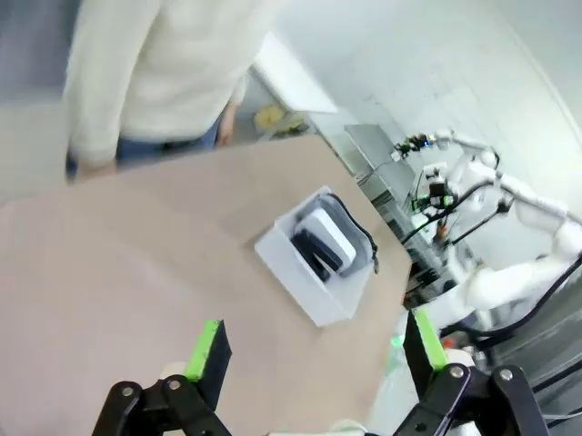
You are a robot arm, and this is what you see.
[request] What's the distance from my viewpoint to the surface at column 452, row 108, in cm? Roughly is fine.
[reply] 279 cm
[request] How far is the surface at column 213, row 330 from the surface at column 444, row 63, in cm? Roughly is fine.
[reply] 330 cm
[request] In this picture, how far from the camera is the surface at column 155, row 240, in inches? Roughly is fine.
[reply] 18 in
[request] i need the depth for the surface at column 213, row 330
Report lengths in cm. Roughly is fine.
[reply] 13 cm
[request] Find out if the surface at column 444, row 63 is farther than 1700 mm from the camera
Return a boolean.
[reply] true
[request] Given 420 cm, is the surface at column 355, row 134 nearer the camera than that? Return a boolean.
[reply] true
